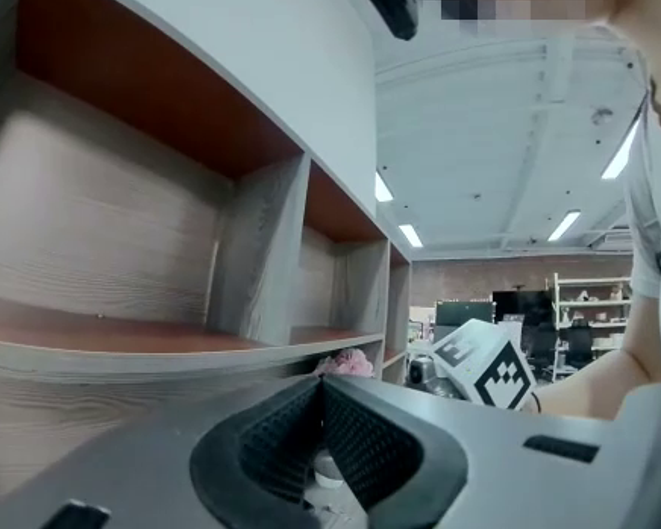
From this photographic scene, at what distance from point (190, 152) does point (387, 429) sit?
319 millimetres

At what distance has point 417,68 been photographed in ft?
4.661

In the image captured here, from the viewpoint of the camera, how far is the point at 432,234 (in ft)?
15.063

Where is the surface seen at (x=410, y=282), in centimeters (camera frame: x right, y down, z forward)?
(25.0, 5.7, 69.8)

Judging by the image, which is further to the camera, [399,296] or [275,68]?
[399,296]

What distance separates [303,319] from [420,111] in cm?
226.5

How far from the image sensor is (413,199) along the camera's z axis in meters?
3.444

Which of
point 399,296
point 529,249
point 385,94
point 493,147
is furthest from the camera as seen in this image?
point 529,249

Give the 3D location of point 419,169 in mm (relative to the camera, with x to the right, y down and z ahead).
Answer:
(1138, -1222, 2720)

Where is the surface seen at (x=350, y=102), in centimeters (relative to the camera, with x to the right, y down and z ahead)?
(8.1, -60.5, 75.1)

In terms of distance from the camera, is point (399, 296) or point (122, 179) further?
point (399, 296)

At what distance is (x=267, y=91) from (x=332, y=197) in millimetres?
285

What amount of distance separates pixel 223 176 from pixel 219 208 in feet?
0.151

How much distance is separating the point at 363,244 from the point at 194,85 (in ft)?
1.418

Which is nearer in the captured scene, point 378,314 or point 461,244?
point 378,314

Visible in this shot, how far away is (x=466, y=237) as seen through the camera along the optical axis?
4.464 meters

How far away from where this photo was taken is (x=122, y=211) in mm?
183

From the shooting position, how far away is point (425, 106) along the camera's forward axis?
178.5 centimetres

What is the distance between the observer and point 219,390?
271 millimetres

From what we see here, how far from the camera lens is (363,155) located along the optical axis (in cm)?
81.9

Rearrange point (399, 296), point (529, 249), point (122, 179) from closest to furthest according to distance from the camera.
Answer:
point (122, 179)
point (399, 296)
point (529, 249)

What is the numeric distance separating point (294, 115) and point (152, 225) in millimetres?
404

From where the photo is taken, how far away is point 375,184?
92.1cm
